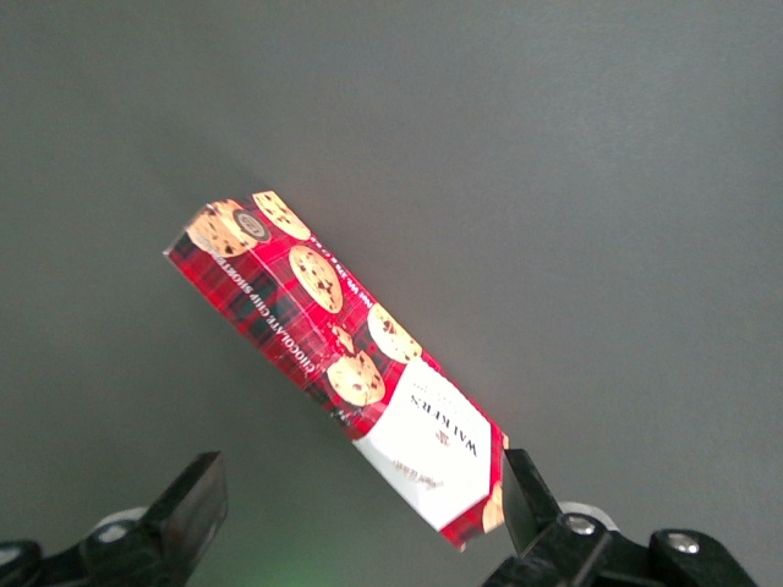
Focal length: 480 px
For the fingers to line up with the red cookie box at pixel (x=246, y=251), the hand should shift 0.07 m left.
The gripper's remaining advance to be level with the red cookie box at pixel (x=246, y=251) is 0.10 m.
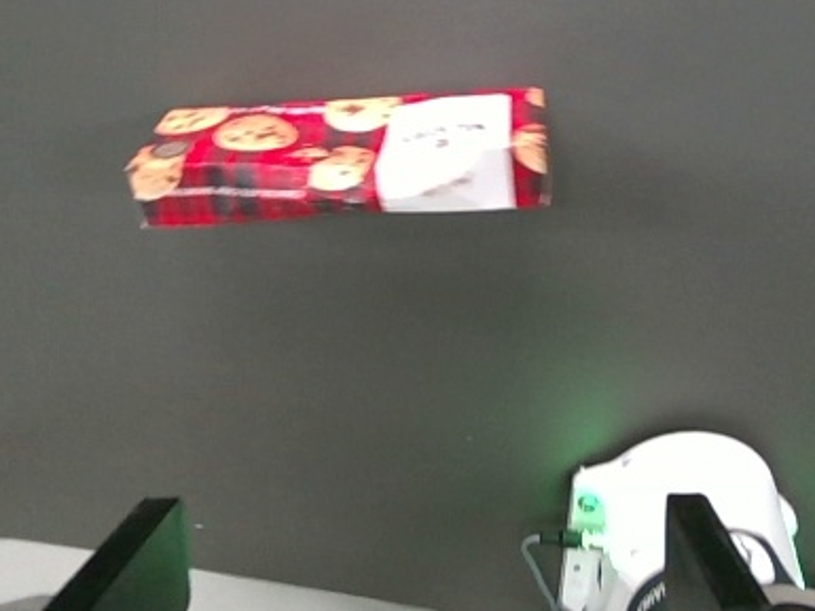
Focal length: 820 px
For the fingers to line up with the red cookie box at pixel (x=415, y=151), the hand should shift 0.02 m left.
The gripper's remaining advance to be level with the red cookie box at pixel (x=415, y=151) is 0.31 m.
